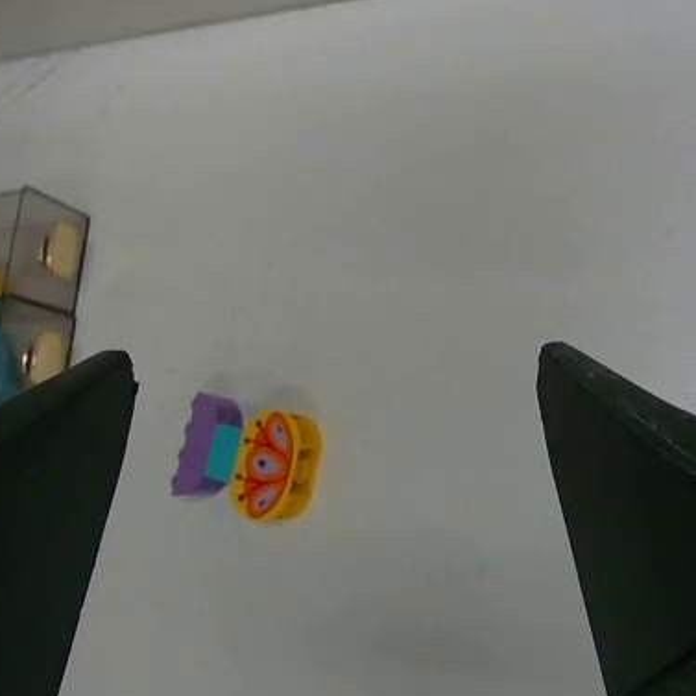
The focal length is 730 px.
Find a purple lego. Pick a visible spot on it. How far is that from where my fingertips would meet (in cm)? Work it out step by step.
Where the fingertips would meet: pixel (334, 362), depth ≈ 14.9 cm
Purple lego: pixel (215, 414), depth ≈ 43.9 cm
Ahead = object depth − fingertip depth = 43.9 − 14.9 = 29.0 cm
Right of the fingertips ≈ -8.2 cm
Down from the fingertips ≈ 6.9 cm
Straight-line distance = √(ahead² + right² + down²) = √(29.0² + (-8.2)² + 6.9²) = 30.9 cm
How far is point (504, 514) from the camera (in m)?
0.390
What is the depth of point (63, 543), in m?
0.113
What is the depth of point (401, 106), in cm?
48.6
